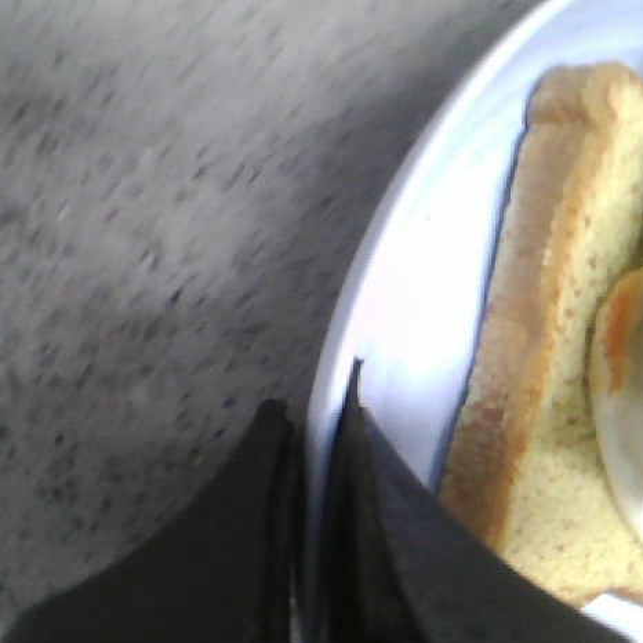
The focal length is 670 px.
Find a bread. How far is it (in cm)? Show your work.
Pixel: (610, 178)
Opposite edges: (554, 71), (596, 595)
Apparent size = sqrt((596 - 554)^2 + (595 - 71)^2) = 526 px
True size: about 12.0 cm
Depth = focal length * true size / apparent size = 670 * 12.0 / 526 = 15.3 cm
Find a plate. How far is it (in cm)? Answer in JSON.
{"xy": [410, 302], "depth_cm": 15.0}
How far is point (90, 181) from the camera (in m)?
0.15
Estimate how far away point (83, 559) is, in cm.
14.6
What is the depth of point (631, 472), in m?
0.15
